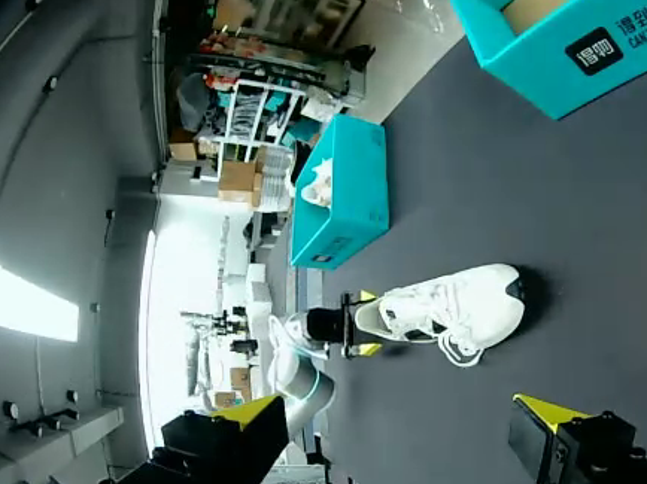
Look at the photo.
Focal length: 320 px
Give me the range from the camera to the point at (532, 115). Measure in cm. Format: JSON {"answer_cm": 33.9}
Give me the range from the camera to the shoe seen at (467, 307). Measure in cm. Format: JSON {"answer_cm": 34.2}
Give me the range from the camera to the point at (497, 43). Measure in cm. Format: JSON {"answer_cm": 29.2}
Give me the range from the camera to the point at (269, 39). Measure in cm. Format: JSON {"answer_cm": 313.3}
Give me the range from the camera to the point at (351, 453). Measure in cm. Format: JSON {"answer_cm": 74.9}
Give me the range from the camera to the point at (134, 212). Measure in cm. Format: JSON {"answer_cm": 470.2}
